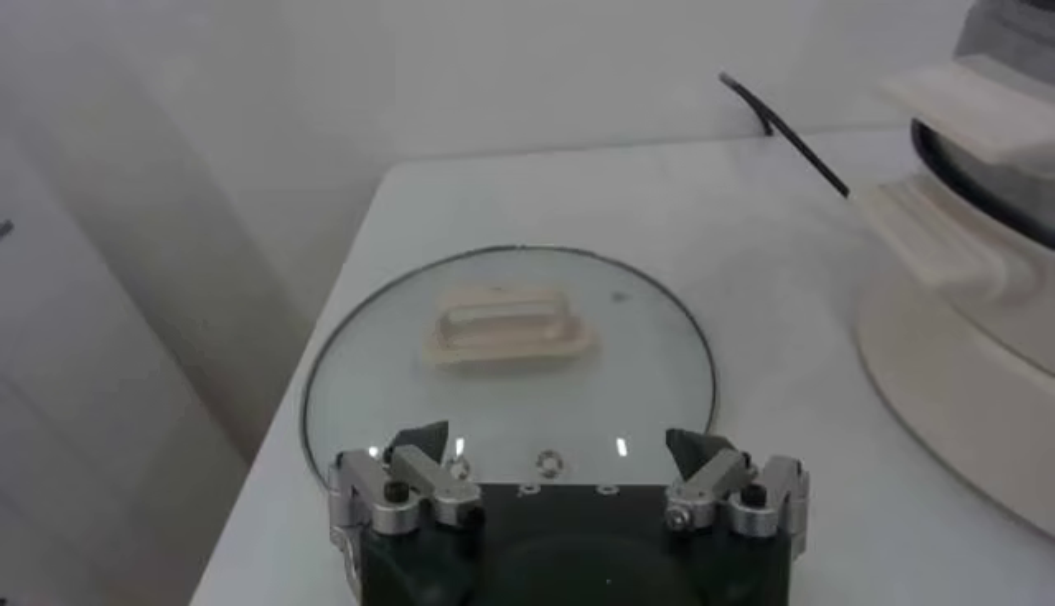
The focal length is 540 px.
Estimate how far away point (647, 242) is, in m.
0.471
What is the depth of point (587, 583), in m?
0.128
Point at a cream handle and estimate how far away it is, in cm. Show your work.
Position in the image: (505, 325)
Edges: (434, 327), (581, 317)
Span in the image = sqrt((581 - 434)**2 + (327 - 317)**2) = 147 px
Actual span ~ 9.4 cm
Distance = focal length * actual span / span in the image = 540 * 9.4 / 147 = 34.5 cm
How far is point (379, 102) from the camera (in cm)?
58.4
